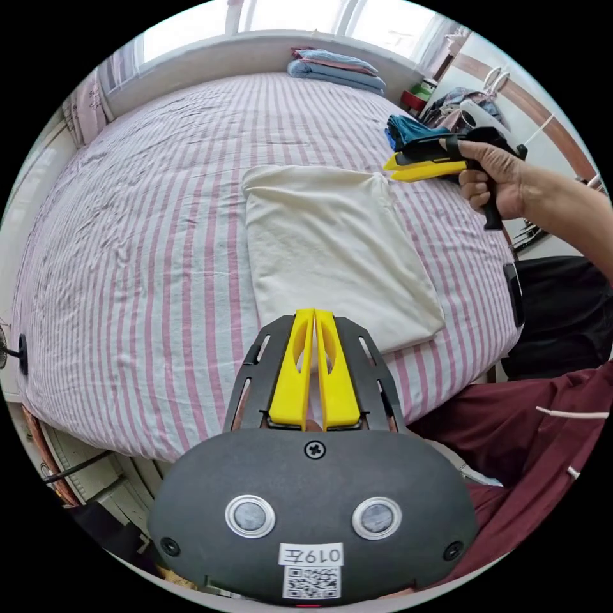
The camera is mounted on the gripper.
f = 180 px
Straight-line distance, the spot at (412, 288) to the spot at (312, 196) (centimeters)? 17.3 centimeters.
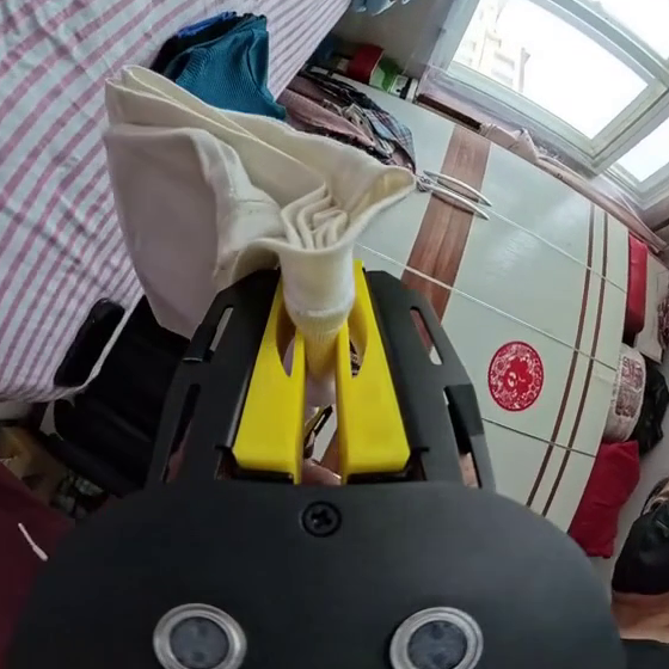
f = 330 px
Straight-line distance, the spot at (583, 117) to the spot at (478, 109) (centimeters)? 67.8 centimeters.
